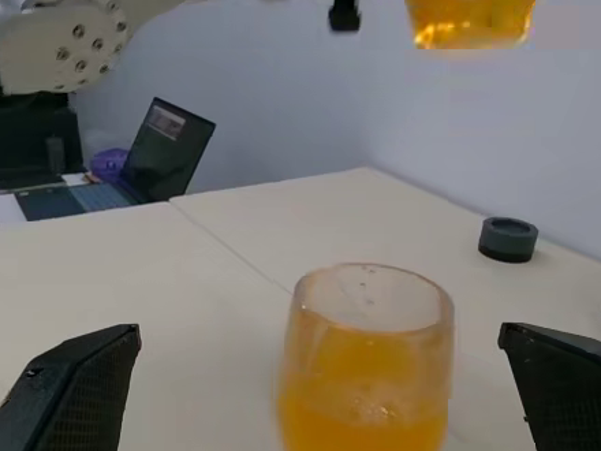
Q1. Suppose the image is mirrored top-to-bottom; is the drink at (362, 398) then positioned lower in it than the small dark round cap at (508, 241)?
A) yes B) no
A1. B

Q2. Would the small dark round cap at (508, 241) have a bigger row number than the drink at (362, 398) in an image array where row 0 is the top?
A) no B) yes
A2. A

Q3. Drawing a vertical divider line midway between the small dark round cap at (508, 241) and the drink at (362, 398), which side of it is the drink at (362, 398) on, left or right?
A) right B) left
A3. B

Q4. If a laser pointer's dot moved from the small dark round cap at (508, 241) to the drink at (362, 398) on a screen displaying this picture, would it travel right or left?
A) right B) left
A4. B

